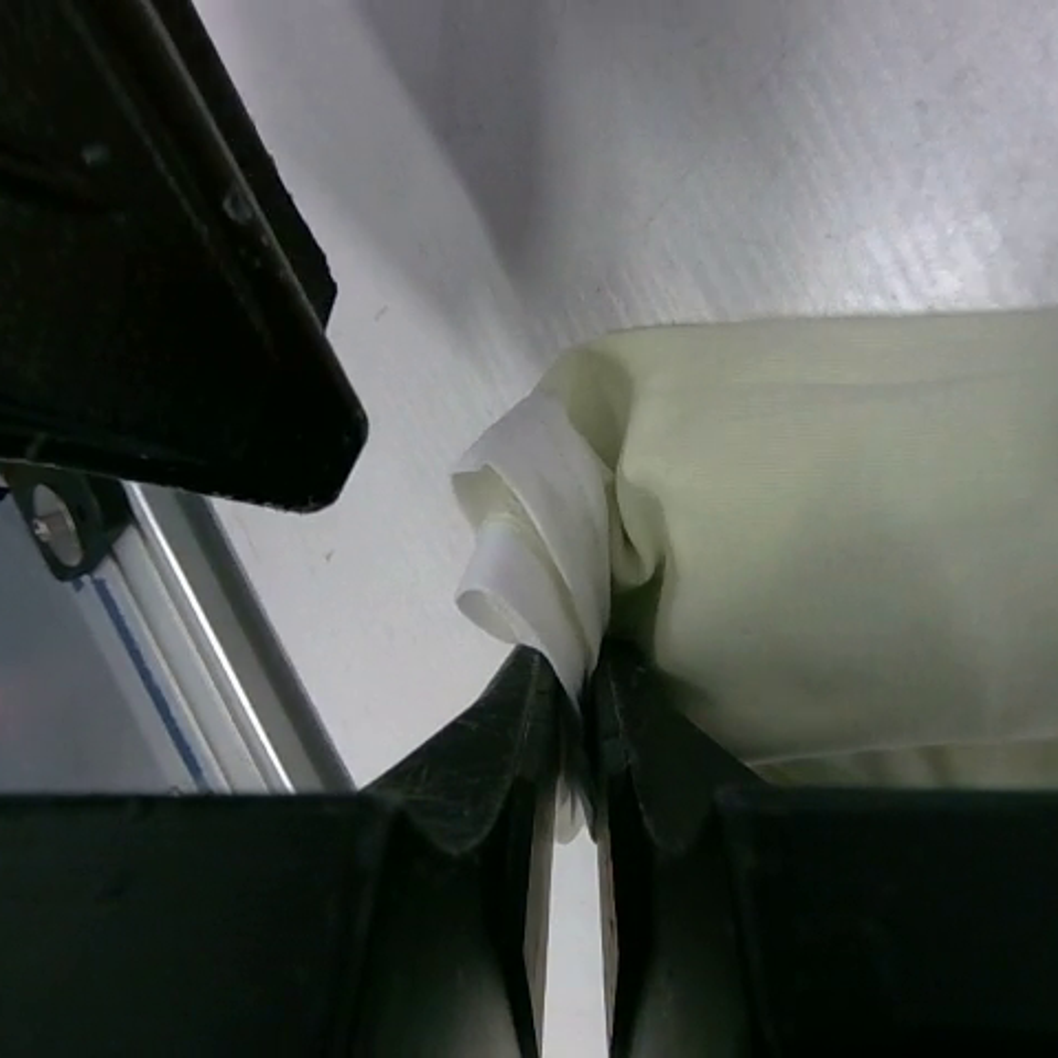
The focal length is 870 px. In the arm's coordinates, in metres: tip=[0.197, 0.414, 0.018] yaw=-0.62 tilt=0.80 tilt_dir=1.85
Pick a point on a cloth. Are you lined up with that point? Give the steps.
Cloth: pixel (933, 549)
Spot straight below the gripper: (603, 609)
Gap right in the picture ≈ 0.056 m
Gap up in the picture ≈ 0.030 m
Picture right, in the arm's axes = (cos(yaw), sin(yaw)) = (cos(-0.62), sin(-0.62)) = (0.814, -0.581)
Picture up, in the arm's axes = (-sin(yaw), cos(yaw)) = (0.581, 0.814)
Move = gap right · picture right + gap up · picture up = 0.056 · (0.814, -0.581) + 0.030 · (0.581, 0.814) = (0.063, -0.008) m
Goal = tip + move = (0.197, 0.414) + (0.063, -0.008) = (0.260, 0.406) m
Length of the move = √(0.063² + (-0.008)²) = 0.064 m
Lined up (within 0.02 m)? 0.064 ≥ 0.02, so no
